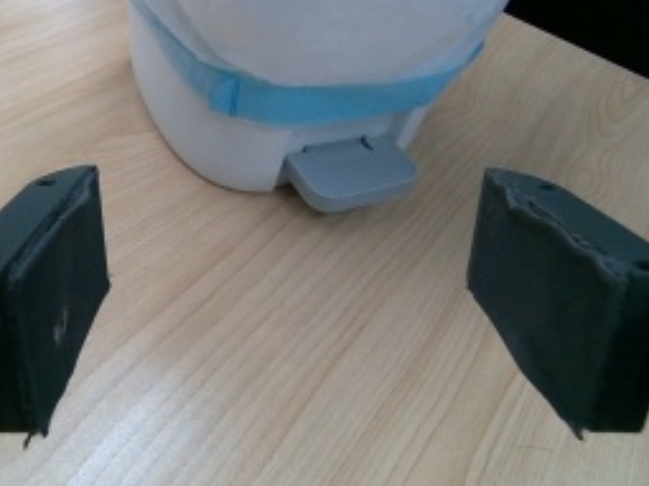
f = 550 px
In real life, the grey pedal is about 7 centimeters long.
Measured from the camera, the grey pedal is 29 centimeters away.
